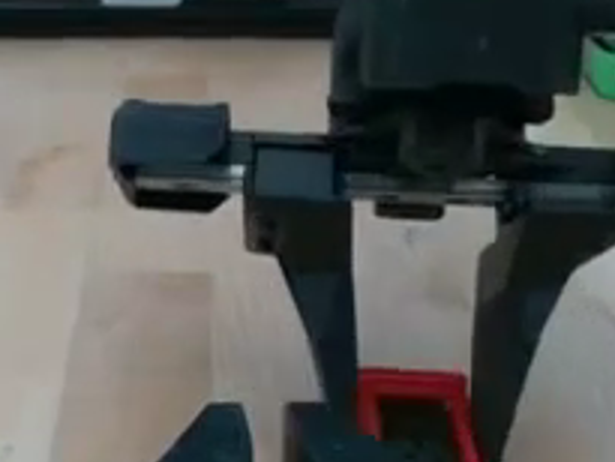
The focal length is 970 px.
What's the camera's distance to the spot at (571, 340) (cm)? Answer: 34.6 centimeters or so.
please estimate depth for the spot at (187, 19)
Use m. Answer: 0.604 meters from the camera.
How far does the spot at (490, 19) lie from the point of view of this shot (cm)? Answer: 23.4 centimeters.
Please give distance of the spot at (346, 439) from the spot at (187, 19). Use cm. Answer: It comes to 53.6 centimeters.
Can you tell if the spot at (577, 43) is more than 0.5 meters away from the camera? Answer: no
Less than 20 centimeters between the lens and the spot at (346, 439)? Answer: yes
